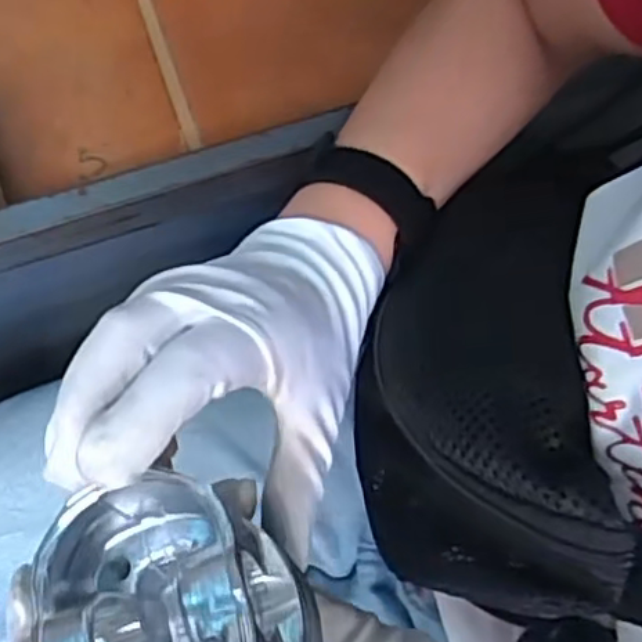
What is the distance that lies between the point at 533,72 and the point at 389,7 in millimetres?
378

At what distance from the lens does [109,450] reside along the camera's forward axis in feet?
0.79

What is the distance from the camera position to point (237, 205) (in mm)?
480

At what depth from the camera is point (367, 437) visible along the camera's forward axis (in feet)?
1.22

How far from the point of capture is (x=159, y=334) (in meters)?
0.27

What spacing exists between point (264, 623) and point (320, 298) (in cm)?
12.3

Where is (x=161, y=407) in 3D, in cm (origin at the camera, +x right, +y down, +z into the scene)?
(-5.0, 2.6, 24.9)

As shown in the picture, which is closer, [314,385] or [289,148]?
[314,385]

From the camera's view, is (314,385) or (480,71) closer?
(314,385)

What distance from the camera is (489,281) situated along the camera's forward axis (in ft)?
1.19

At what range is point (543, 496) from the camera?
0.26 meters

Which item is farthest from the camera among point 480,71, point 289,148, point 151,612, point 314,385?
point 289,148

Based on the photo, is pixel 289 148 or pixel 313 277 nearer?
pixel 313 277

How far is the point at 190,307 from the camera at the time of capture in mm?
275

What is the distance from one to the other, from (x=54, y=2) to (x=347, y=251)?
1.584ft

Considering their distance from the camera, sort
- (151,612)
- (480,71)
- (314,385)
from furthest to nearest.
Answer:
(480,71)
(314,385)
(151,612)

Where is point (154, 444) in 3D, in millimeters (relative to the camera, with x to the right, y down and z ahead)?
(-51, 37, 246)

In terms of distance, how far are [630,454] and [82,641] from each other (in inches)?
7.44

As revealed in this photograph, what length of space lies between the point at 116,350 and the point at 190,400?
31 millimetres

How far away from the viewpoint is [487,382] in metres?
0.31

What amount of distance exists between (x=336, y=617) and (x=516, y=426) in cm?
9.9

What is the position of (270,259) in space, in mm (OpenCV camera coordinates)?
(-21, -25, 330)

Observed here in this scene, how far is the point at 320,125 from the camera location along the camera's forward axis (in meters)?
0.45
